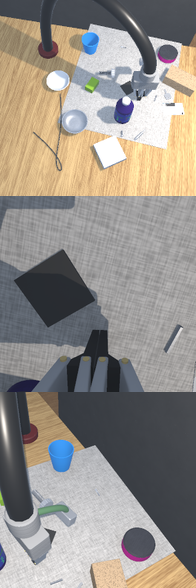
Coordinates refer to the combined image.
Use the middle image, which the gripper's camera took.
The camera sees the tile @ 55,288 at a depth of 144 millimeters.
A straight line from the spot at pixel 194,203 to the tile @ 55,288 would be 138 millimeters long.
The spot at pixel 164,232 sits 129 millimeters from the camera.
The range from the camera to the spot at pixel 65,207 is 132 millimeters.
The depth of the spot at pixel 161,197 is 123 millimeters.
